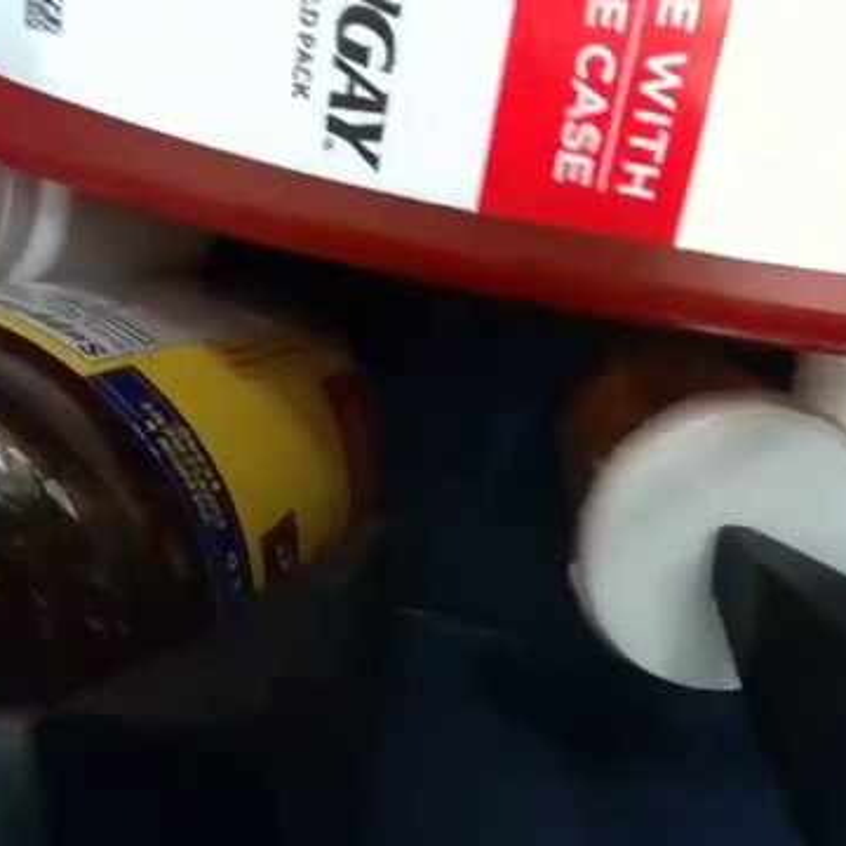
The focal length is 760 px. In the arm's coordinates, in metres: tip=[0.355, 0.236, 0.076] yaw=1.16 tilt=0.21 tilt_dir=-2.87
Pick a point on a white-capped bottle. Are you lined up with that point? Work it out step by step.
White-capped bottle: at (675, 553)
Where the gripper would land: (573, 562)
Gap right in the image ≈ 0.014 m
Gap up in the image ≈ 0.004 m
Image right, in the arm's axes = (cos(yaw), sin(yaw)) = (cos(1.16), sin(1.16)) = (0.399, 0.917)
Image up, in the arm's axes = (-sin(yaw), cos(yaw)) = (-0.917, 0.399)
Move = gap right · image right + gap up · image up = 0.014 · (0.399, 0.917) + 0.004 · (-0.917, 0.399) = (0.002, 0.014) m
Target = tip + move = (0.355, 0.236) + (0.002, 0.014) = (0.357, 0.250) m
Length of the move = √(0.002² + 0.014²) = 0.014 m
Lined up (within 0.02 m)? 0.014 < 0.02, so yes
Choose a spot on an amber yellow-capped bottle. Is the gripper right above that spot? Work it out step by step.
Amber yellow-capped bottle: at (50, 471)
Where the gripper would land: (573, 562)
Gap right in the image ≈ -0.051 m
Gap up in the image ≈ 0.021 m
Image right, in the arm's axes = (cos(yaw), sin(yaw)) = (cos(1.16), sin(1.16)) = (0.399, 0.917)
Image up, in the arm's axes = (-sin(yaw), cos(yaw)) = (-0.917, 0.399)
Move = gap right · image right + gap up · image up = -0.051 · (0.399, 0.917) + 0.021 · (-0.917, 0.399) = (-0.040, -0.038) m
Target = tip + move = (0.355, 0.236) + (-0.040, -0.038) = (0.315, 0.198) m
Length of the move = √((-0.040)² + (-0.038)²) = 0.055 m
Lined up (within 0.02 m)? 0.055 ≥ 0.02, so no
